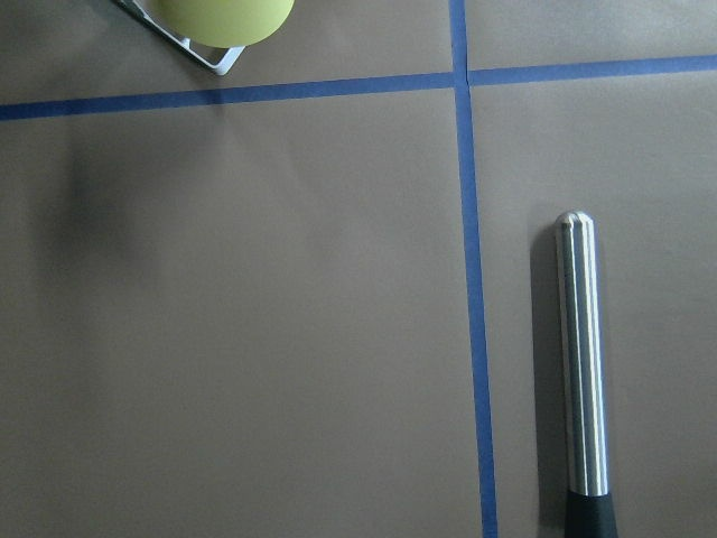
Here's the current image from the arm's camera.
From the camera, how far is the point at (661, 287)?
335 millimeters
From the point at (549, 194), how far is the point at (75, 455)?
349 millimeters
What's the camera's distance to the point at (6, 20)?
331 millimeters
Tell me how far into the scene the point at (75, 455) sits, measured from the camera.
337 millimeters
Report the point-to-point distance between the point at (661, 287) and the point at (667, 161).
81 millimeters
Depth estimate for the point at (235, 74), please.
332 millimeters
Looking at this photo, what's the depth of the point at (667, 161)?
333 millimeters
